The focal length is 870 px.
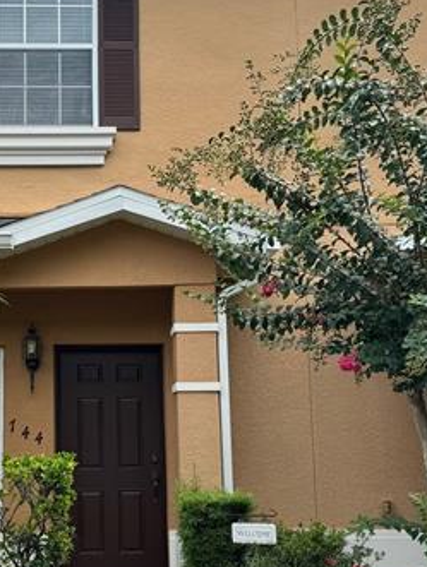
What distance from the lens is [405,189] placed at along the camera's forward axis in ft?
15.6

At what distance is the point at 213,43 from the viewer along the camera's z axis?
30.5 feet

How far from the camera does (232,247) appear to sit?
5.05m

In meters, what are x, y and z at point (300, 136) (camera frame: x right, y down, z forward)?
(0.47, -0.81, 4.92)

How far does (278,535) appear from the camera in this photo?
22.9ft

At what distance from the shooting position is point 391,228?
7.23m

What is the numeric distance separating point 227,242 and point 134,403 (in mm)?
4041

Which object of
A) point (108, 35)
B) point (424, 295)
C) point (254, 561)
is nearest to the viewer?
point (424, 295)

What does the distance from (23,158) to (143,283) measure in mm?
1922

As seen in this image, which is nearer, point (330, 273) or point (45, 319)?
point (330, 273)

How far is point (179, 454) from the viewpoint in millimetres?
7798

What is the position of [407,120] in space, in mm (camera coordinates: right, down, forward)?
(984, -836, 4673)

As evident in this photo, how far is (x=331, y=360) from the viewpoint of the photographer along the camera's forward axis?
29.4 feet

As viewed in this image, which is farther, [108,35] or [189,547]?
[108,35]

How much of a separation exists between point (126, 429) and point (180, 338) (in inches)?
53.5

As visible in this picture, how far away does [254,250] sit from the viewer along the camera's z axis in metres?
5.08

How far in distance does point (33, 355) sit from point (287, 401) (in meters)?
2.56

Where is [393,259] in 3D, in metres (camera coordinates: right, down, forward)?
(0.91, -0.12, 4.62)

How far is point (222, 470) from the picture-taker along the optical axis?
308 inches

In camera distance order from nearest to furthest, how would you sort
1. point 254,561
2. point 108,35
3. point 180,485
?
1. point 254,561
2. point 180,485
3. point 108,35

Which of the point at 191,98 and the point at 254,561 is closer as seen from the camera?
the point at 254,561

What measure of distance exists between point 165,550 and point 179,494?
135 cm

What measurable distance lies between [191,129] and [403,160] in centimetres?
453
